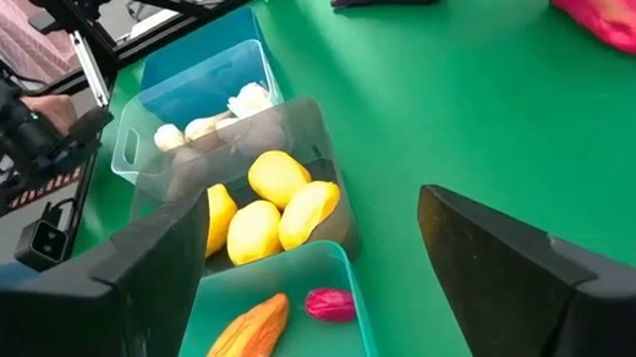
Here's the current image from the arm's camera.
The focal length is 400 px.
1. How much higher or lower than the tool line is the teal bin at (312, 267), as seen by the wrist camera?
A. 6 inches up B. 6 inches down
B. 6 inches down
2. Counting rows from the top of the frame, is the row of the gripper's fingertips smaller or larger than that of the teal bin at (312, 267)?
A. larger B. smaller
B. smaller
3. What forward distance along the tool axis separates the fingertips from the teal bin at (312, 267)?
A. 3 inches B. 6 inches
B. 6 inches
